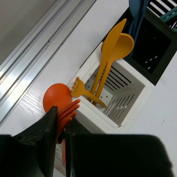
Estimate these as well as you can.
Q1. For this frame, decide whether the end effector is aligned with the white bin located at (109,121) to within 4 cm. Return JSON.
A1. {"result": false}

Q2. how far ahead of the gripper tips is the white bin located at (109,121) along its axis
In centimetres, please. Return JSON.
A2. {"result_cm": 1.9}

Q3. Relative to the gripper, how far over to the left or right is the orange spoon bowl located at (56,96) (centimetres)? Return JSON. Count left as positive.
A3. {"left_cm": 0.7}

Q4. Determine the left-right offset of the orange fork located at (69,110) from the fingertips. In centimetres, please. Return JSON. Use signs: + is left.
A4. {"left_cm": -0.8}

Q5. how much do we shift the wrist sideways to center the fingers on the black bin located at (160,65)
In centimetres, please. Return JSON. Count left as positive.
A5. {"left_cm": -14.9}

Q6. How long is a straight line from the fingertips to the aluminium rail located at (13,85) (centimetres)? Return JSON.
A6. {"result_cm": 21.3}

